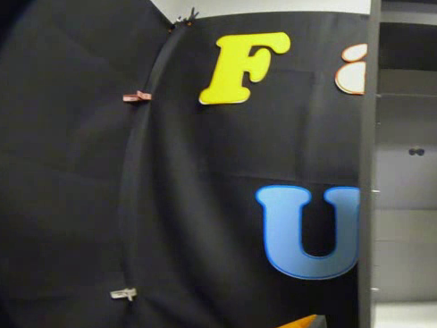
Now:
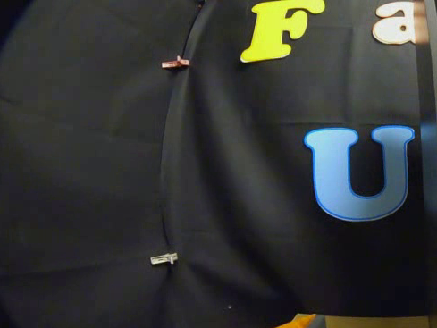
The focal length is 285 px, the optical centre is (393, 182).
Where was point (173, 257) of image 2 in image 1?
[132, 293]
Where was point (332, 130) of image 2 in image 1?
[285, 187]
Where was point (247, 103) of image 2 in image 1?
[204, 148]
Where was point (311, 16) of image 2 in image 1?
[274, 56]
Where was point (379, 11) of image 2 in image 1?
[345, 54]
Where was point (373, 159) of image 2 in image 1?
[325, 221]
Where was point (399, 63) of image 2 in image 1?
[359, 116]
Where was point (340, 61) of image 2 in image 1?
[299, 110]
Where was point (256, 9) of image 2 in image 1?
[220, 42]
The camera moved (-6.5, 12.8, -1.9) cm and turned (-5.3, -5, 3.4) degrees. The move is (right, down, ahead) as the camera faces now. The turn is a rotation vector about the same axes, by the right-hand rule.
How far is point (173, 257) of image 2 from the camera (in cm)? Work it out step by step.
Same point in image 1: (132, 293)
Lens distortion: too large to triangulate
Depth ≈ 68.2 cm
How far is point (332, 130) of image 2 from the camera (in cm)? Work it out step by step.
Same point in image 1: (285, 187)
Lens distortion: too large to triangulate
Depth ≈ 79.9 cm
